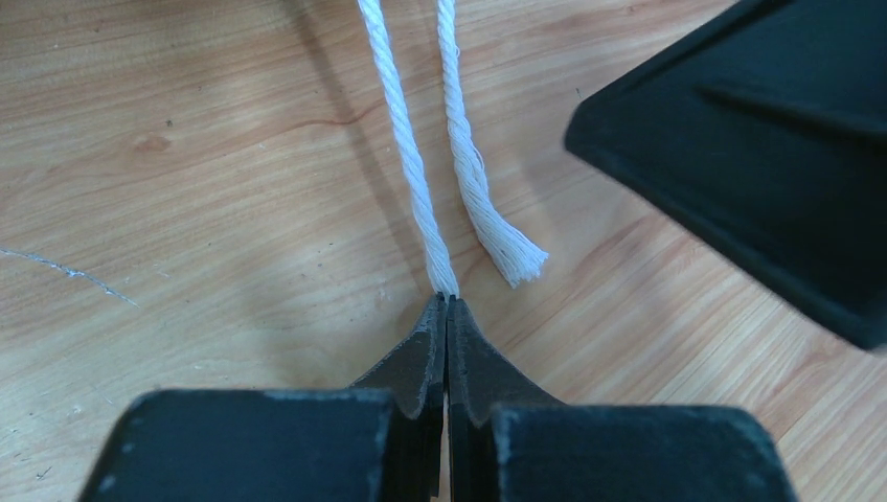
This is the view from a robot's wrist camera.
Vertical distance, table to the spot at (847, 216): 105 mm
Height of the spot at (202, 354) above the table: 0 mm
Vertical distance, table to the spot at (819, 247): 101 mm
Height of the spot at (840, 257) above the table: 103 mm
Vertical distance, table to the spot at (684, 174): 83 mm
